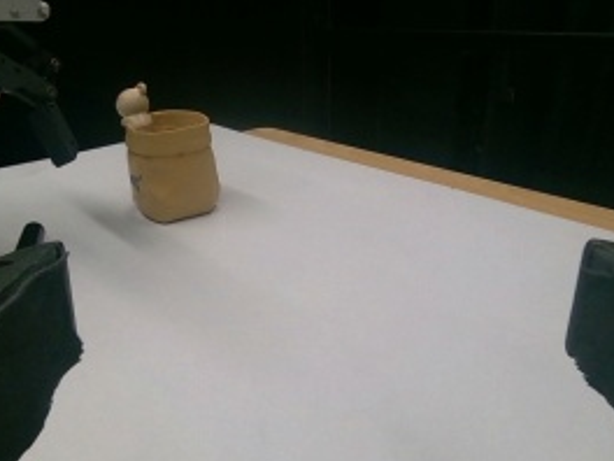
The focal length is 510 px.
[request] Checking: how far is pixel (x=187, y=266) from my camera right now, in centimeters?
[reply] 34.1 centimeters.
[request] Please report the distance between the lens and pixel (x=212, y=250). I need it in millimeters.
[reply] Looks like 362 millimeters.
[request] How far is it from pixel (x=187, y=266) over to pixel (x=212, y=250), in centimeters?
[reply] 2.7 centimeters
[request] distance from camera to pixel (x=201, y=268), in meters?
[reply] Maybe 0.339 meters.
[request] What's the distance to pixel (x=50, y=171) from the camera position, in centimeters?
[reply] Close to 52.9 centimeters.
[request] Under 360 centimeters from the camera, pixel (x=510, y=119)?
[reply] yes
